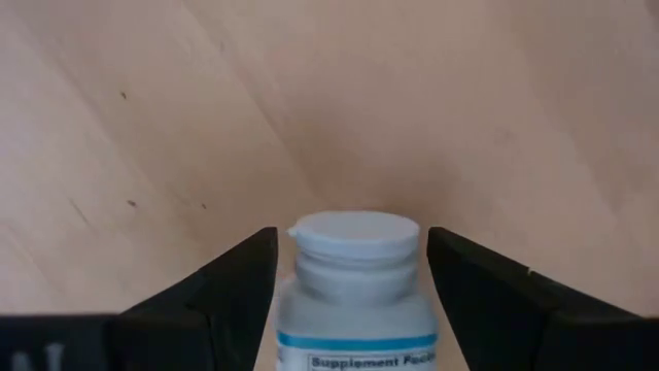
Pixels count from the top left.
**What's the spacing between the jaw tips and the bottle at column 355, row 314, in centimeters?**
2.2

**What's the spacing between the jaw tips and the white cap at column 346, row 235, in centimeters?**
0.8

